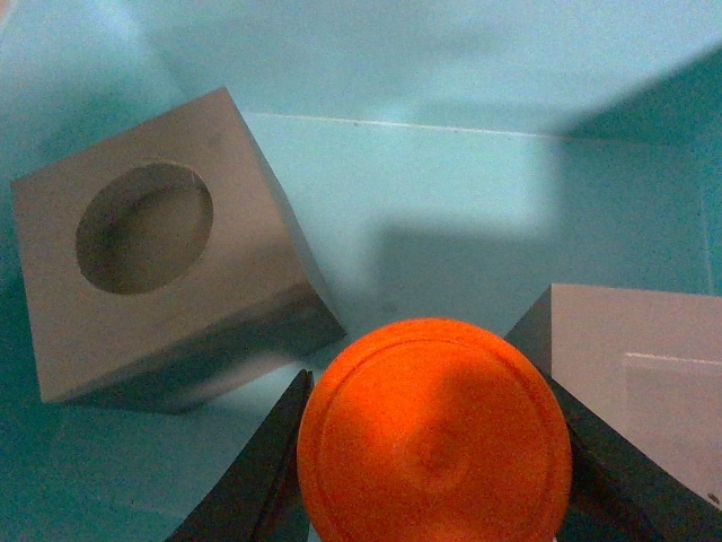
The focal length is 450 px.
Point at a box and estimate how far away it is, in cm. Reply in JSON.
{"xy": [149, 271], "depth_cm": 15.1}
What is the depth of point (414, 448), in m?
0.08
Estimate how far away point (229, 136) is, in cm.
15.4
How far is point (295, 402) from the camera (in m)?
0.08
